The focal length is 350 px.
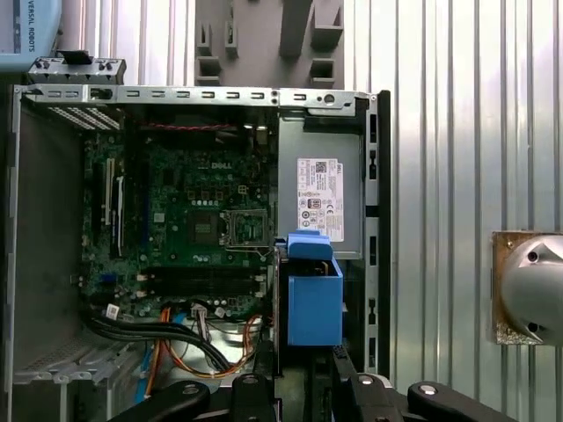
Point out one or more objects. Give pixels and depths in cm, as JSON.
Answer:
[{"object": "power-supply box", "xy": [321, 198], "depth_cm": 32.4}, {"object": "disk", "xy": [314, 294], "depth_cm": 12.8}]

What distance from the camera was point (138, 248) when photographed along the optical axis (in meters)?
0.45

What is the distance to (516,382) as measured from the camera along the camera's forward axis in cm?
48.6

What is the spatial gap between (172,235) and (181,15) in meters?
0.31

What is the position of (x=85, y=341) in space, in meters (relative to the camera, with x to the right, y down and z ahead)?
(-0.237, 0.153, 0.416)

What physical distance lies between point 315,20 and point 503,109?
0.978ft

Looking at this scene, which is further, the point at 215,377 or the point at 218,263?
the point at 218,263

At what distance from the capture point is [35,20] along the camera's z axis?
1.443 ft

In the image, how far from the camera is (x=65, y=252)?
0.42 meters

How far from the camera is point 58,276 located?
0.40m

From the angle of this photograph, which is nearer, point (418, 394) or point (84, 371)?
point (418, 394)

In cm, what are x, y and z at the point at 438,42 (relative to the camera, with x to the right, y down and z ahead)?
(22.6, -24.9, 49.6)

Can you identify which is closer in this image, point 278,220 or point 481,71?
point 278,220

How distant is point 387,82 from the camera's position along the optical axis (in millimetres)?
491

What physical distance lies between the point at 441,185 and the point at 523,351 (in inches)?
10.36

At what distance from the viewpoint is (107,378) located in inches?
12.73

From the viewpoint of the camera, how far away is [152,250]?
0.45m

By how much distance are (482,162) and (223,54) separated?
0.39 meters
